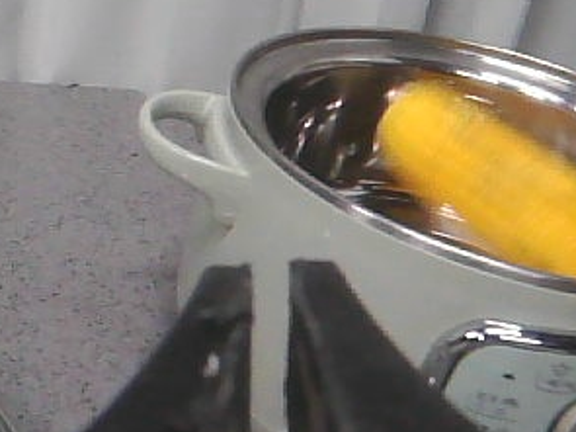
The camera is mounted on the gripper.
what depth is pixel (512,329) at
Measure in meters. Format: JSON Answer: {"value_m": 0.320}
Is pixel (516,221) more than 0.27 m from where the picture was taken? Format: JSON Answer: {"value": true}
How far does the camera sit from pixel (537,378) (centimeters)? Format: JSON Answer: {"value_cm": 32.2}
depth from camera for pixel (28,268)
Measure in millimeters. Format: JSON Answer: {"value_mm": 501}
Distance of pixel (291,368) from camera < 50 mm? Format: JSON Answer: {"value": false}
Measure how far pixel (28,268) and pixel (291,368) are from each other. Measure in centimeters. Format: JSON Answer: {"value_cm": 41.9}
